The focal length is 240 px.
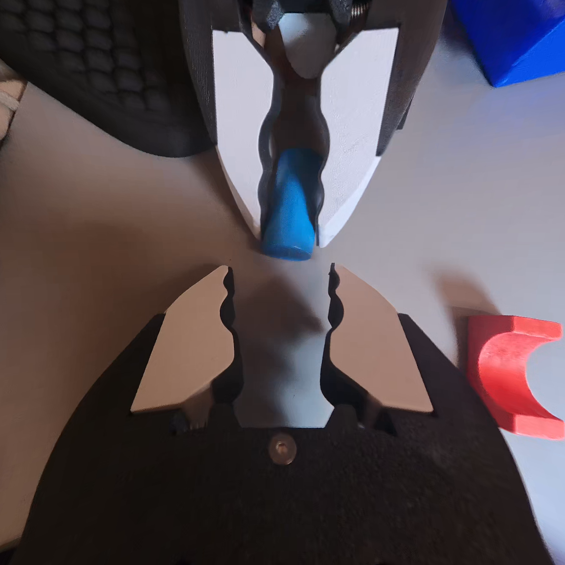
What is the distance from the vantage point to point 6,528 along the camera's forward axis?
0.121 meters

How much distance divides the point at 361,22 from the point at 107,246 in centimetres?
16.7

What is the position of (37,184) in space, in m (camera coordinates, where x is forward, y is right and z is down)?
(0.148, -0.153, -0.061)

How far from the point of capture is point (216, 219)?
0.155 m

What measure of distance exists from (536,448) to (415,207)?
173mm

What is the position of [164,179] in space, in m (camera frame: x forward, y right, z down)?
(0.156, -0.077, -0.068)

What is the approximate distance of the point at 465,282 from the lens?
16.4 cm

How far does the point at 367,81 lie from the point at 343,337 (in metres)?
0.099

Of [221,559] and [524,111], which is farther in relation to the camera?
[524,111]

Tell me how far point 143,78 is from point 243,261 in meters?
0.126

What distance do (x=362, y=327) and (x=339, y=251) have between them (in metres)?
0.083

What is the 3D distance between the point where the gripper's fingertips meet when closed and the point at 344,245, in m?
0.048

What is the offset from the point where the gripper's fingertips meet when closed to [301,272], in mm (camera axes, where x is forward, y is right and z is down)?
(11, 13, 2)

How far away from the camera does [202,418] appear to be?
2.64 inches

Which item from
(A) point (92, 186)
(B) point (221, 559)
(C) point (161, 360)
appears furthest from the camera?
(A) point (92, 186)

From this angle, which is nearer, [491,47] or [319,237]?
[319,237]

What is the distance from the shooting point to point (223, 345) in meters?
0.078

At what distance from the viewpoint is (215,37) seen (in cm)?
9.6

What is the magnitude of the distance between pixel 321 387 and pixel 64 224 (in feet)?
0.579

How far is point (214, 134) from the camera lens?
0.377 ft

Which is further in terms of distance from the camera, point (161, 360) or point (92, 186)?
point (92, 186)

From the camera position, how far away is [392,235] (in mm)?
164

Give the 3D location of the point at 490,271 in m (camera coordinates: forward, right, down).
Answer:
(0.166, 0.146, -0.008)

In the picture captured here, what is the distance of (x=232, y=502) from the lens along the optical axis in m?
0.042

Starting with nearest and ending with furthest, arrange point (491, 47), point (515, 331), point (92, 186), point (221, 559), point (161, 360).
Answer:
point (221, 559) < point (161, 360) < point (515, 331) < point (92, 186) < point (491, 47)

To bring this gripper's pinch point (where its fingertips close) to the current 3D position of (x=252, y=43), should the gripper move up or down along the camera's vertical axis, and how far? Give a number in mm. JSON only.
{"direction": "up", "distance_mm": 88}

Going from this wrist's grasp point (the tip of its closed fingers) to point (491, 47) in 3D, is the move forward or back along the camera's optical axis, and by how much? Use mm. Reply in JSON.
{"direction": "forward", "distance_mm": 31}
